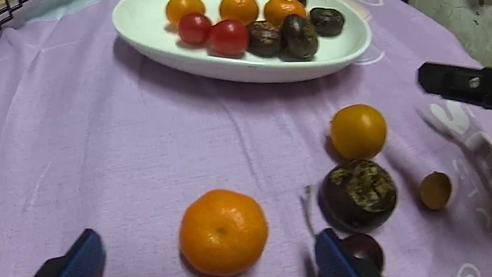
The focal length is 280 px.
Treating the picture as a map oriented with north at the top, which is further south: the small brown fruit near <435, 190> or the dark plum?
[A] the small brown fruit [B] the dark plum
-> [B] the dark plum
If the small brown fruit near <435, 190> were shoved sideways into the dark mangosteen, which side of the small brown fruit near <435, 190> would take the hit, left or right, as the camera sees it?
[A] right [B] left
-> [B] left
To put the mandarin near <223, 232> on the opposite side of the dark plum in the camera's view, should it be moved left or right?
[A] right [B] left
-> [A] right
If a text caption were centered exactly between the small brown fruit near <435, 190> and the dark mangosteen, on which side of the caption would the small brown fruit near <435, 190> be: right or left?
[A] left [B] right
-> [B] right
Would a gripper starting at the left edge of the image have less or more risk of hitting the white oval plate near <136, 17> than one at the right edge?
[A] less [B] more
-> [B] more
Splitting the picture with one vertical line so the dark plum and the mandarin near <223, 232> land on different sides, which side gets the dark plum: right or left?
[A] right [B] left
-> [A] right
